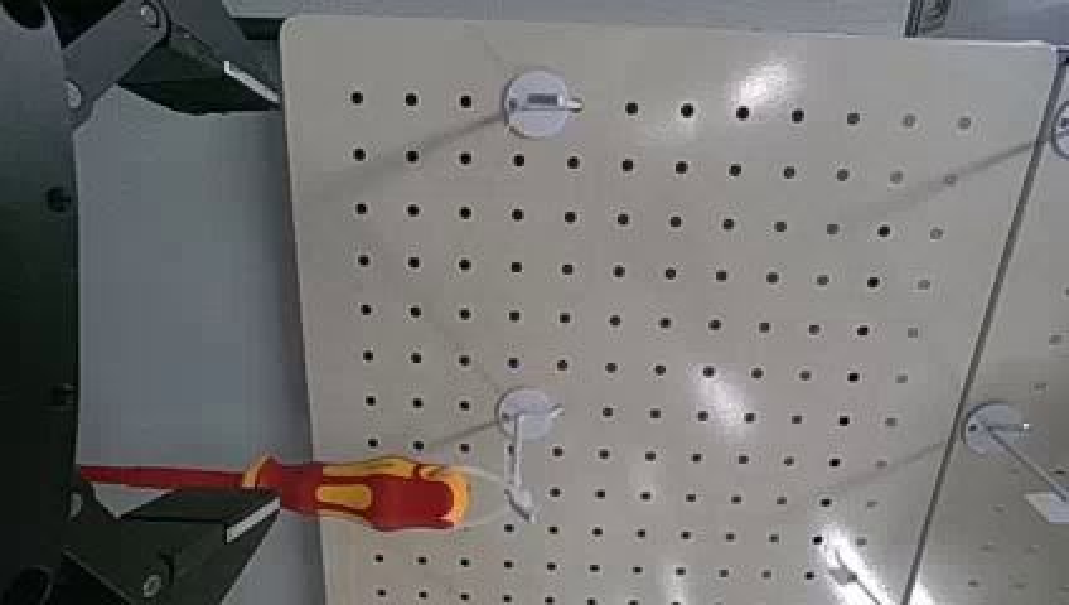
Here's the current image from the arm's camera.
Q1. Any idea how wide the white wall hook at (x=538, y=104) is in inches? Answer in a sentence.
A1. The white wall hook at (x=538, y=104) measures 1.4 in across.

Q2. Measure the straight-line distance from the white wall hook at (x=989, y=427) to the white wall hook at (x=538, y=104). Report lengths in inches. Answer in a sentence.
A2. The white wall hook at (x=538, y=104) lies at a distance from the white wall hook at (x=989, y=427) of about 13.0 in.

